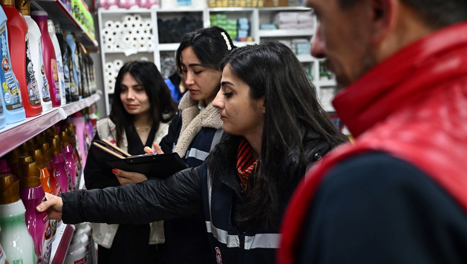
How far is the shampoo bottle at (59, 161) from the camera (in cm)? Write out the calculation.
Opposite edges: (53, 137), (66, 192)
Real size: about 24.3 cm
Size in pixels = sqrt((66 - 53)^2 + (192 - 137)^2) = 57 px
Focal length: about 420 px
Distance = focal length * real size / size in pixels = 420 * 24.3 / 57 = 179.1 cm
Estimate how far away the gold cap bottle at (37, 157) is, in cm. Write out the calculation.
Opposite edges: (33, 148), (42, 168)
Real size: about 7.5 cm
Size in pixels = sqrt((42 - 33)^2 + (168 - 148)^2) = 22 px
Distance = focal length * real size / size in pixels = 420 * 7.5 / 22 = 143.2 cm
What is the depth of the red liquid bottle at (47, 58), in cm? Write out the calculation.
Opposite edges: (38, 10), (60, 105)
Real size: about 40.1 cm
Size in pixels = sqrt((60 - 38)^2 + (105 - 10)^2) = 98 px
Distance = focal length * real size / size in pixels = 420 * 40.1 / 98 = 171.9 cm
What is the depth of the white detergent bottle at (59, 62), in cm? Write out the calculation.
Opposite edges: (50, 19), (65, 104)
Real size: about 38.1 cm
Size in pixels = sqrt((65 - 50)^2 + (104 - 19)^2) = 86 px
Distance = focal length * real size / size in pixels = 420 * 38.1 / 86 = 186.1 cm
